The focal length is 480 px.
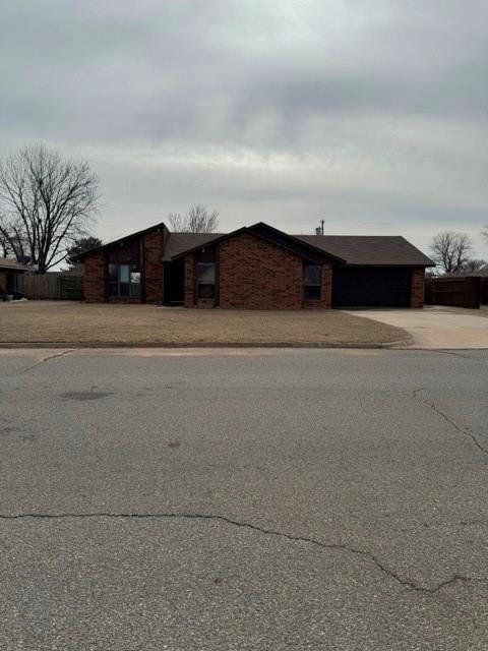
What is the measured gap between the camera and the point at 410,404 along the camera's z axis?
625cm

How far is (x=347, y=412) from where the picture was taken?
5762 mm

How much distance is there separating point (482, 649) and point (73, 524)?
233cm

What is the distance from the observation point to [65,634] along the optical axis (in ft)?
6.98

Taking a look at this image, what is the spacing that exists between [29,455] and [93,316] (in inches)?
538

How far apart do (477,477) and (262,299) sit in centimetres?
2054

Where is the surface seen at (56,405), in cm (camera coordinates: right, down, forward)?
(-233, 99, 601)

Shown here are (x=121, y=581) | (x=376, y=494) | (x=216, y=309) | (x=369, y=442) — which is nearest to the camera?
(x=121, y=581)

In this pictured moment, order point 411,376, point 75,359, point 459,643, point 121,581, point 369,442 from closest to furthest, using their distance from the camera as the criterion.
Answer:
point 459,643 < point 121,581 < point 369,442 < point 411,376 < point 75,359

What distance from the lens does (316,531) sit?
301cm

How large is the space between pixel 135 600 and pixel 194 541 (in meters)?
0.58

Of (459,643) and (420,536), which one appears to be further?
(420,536)

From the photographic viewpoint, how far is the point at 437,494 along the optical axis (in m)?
3.54

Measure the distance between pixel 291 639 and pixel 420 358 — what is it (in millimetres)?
9096

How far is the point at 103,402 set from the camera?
6.20 m

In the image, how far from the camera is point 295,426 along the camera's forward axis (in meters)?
5.15

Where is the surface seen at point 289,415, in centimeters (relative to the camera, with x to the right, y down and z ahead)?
(53, 104, 561)

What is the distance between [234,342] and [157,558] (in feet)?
30.0

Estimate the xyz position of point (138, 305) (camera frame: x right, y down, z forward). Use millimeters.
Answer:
(-5732, -1080, 26297)

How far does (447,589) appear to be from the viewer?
8.10 feet

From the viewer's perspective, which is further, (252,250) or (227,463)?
(252,250)

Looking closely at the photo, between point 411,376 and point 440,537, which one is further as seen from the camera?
point 411,376

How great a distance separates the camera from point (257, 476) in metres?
3.83
